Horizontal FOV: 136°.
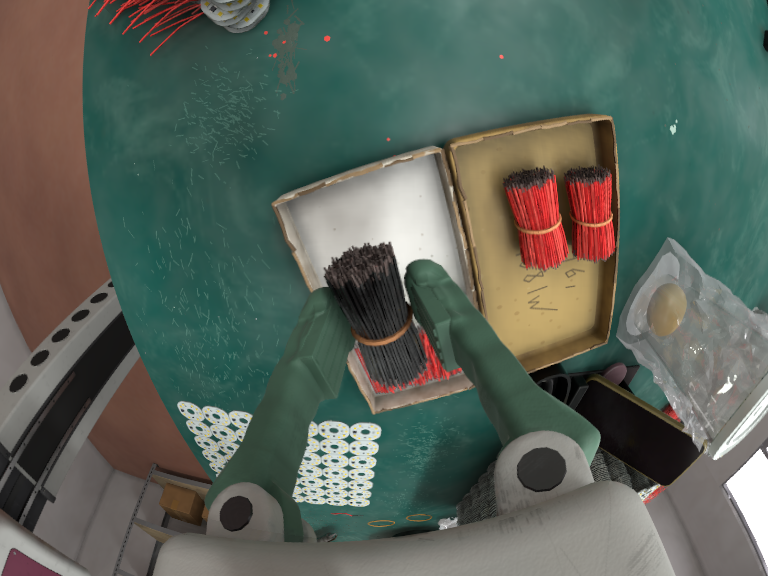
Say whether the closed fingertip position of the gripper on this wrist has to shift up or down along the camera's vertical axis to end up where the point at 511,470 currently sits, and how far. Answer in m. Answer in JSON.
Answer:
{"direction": "down", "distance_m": 0.026}

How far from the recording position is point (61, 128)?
0.676 meters

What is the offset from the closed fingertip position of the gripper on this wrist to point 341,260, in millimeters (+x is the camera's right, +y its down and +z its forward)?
(-14, -18, -11)

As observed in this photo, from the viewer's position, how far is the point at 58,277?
97.8 cm

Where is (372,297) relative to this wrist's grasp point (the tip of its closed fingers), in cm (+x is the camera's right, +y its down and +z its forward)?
(-0.2, -0.4, -2.4)

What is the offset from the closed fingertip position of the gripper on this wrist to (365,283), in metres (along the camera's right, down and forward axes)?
(-0.004, -0.008, -0.028)

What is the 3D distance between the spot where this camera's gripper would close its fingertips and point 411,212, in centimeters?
7.8

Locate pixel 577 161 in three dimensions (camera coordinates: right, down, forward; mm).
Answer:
(127, -83, 174)

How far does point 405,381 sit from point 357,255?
56 millimetres

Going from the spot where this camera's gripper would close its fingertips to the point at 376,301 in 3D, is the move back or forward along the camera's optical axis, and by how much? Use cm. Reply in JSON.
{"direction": "back", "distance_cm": 2.4}

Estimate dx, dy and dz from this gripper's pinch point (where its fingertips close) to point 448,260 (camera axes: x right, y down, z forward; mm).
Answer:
(44, -25, 71)

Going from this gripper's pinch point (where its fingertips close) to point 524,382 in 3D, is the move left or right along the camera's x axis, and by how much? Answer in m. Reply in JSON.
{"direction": "right", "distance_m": 0.035}

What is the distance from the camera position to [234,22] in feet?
0.397

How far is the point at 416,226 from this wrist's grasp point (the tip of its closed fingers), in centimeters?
7.7

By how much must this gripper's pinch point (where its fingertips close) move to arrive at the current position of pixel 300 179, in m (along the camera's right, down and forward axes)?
(-0.047, -0.071, 0.044)

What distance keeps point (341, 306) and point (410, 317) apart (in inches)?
1.07

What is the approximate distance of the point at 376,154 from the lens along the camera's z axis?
174 millimetres

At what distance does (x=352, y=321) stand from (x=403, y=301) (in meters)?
0.021

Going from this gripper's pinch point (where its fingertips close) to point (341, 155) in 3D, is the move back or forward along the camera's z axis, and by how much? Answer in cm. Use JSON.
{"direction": "forward", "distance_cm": 3.8}

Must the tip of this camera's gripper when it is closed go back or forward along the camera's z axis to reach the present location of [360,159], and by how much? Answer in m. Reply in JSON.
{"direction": "forward", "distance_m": 0.040}
